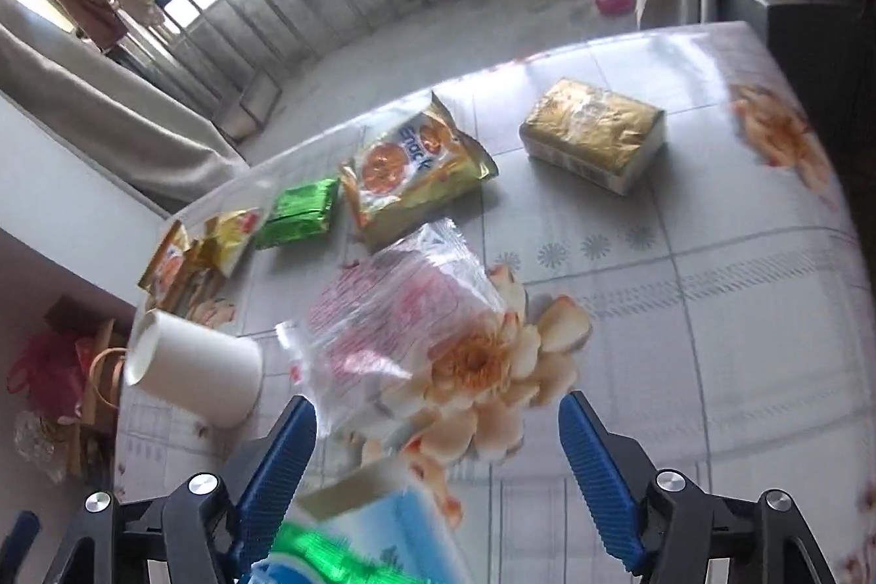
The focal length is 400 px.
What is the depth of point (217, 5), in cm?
126.3
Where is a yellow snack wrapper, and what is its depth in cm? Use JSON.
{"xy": [424, 163], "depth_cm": 22.9}
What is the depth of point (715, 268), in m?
0.148
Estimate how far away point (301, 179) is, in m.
0.312
